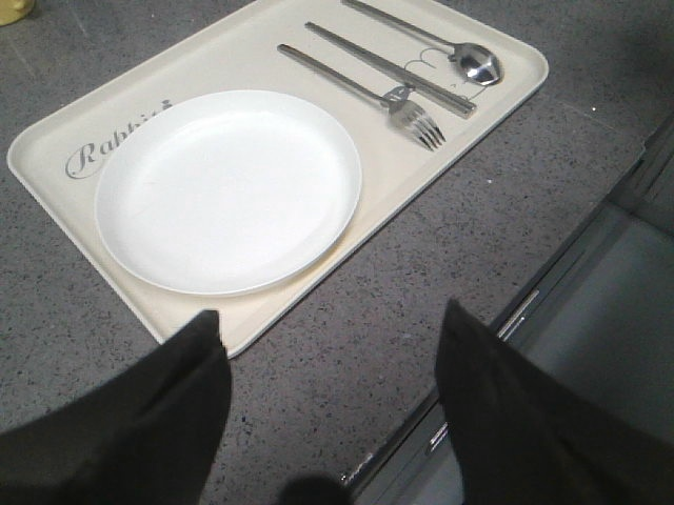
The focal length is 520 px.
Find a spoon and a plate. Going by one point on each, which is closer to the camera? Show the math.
Spoon: pixel (478, 63), depth ≈ 43.6 cm
Plate: pixel (233, 189), depth ≈ 37.5 cm
Comparison: 37.5 < 43.6
Answer: plate
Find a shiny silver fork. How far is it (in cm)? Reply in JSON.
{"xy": [408, 116], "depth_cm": 39.4}
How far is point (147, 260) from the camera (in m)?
0.34
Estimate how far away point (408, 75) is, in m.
0.44
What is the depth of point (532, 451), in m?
0.08
